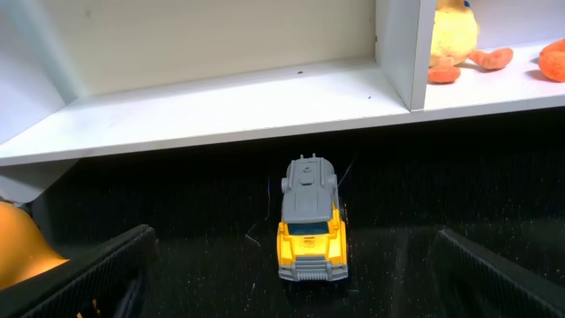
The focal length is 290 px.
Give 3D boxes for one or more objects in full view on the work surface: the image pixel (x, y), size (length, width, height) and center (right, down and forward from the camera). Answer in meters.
yellow toy truck: [312, 243]; [0.098, 0.054, 0.068]; [0.028, 0.058, 0.259] m

